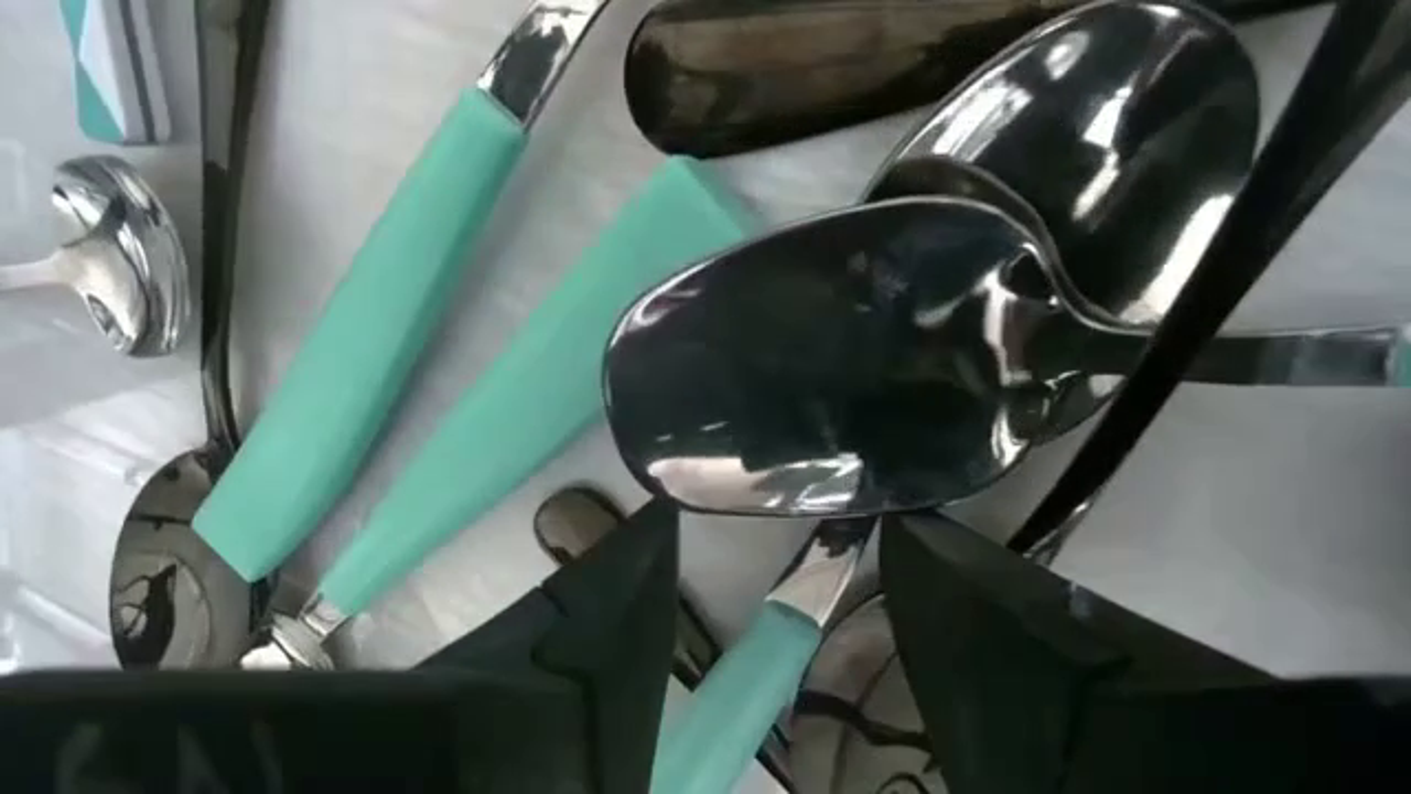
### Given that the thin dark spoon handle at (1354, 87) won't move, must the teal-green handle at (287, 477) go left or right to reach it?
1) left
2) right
2

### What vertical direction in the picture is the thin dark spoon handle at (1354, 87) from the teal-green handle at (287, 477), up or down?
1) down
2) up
2

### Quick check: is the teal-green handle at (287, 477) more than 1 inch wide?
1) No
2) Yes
1

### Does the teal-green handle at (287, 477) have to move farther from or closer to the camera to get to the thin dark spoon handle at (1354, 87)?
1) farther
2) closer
2

